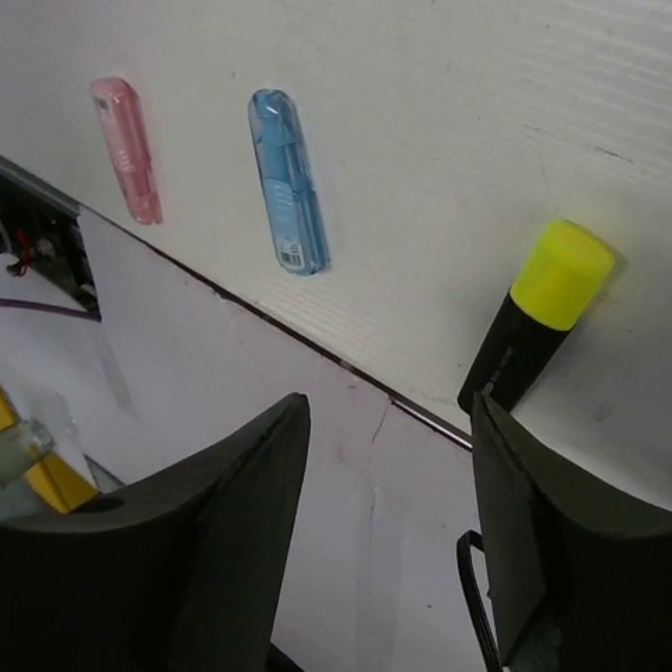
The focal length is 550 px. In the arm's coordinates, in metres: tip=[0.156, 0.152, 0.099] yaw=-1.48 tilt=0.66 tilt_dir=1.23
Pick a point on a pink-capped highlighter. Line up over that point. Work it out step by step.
Pink-capped highlighter: pixel (115, 98)
Where the gripper would land: (517, 289)
Offset right in the picture ≈ -0.240 m
Offset up in the picture ≈ 0.036 m
Picture right, in the arm's axes = (cos(yaw), sin(yaw)) = (cos(-1.48), sin(-1.48)) = (0.091, -0.996)
Picture up, in the arm's axes = (-sin(yaw), cos(yaw)) = (0.996, 0.091)
Move = offset right · picture right + offset up · picture up = -0.240 · (0.091, -0.996) + 0.036 · (0.996, 0.091) = (0.014, 0.242) m
Target = tip + move = (0.156, 0.152) + (0.014, 0.242) = (0.170, 0.394) m
Length of the move = √(0.014² + 0.242²) = 0.242 m
Lined up before the move (within 0.02 m)? 0.242 ≥ 0.02, so no
